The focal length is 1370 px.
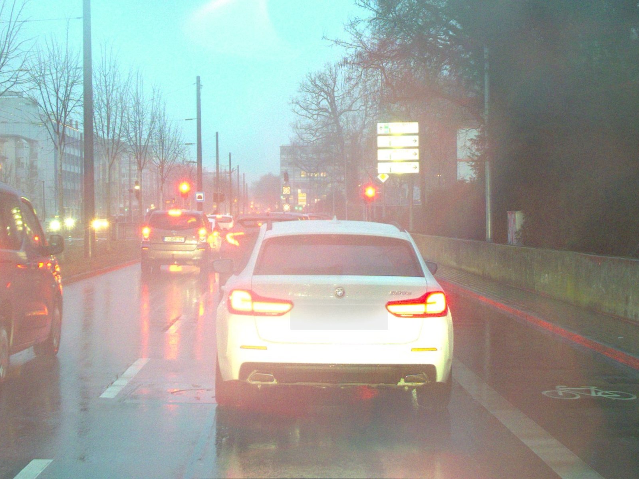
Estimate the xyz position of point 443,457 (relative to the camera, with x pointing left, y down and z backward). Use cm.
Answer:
(-88, 154, -975)

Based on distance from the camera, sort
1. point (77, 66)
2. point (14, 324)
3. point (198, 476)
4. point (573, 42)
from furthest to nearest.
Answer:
1. point (77, 66)
2. point (573, 42)
3. point (14, 324)
4. point (198, 476)

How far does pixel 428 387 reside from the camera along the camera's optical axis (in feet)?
32.2

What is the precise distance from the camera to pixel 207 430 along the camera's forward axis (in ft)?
31.8

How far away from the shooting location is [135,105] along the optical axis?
156 ft

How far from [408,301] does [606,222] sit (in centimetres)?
1571

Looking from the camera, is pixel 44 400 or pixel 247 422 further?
pixel 44 400

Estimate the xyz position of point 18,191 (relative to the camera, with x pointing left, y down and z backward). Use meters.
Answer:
(2.33, -0.37, -10.58)

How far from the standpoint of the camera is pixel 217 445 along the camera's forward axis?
9.76 metres

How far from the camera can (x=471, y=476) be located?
9.71 meters

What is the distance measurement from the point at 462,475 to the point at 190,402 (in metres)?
2.00

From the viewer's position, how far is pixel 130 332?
10429mm

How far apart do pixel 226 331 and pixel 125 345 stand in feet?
2.39

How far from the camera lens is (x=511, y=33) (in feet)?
101

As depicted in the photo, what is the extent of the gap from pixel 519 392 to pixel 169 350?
8.34 feet

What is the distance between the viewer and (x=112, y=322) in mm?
9821

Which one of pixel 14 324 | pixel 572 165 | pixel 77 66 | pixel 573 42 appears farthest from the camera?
pixel 77 66

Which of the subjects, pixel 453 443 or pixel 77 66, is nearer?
pixel 453 443

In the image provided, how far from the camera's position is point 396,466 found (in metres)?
9.70

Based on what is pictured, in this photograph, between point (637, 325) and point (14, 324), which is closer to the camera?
point (14, 324)

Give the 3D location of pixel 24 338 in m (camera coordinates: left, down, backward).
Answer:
(2.29, 0.76, -10.59)

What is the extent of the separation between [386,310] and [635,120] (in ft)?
42.8

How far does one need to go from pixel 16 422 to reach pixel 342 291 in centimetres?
272
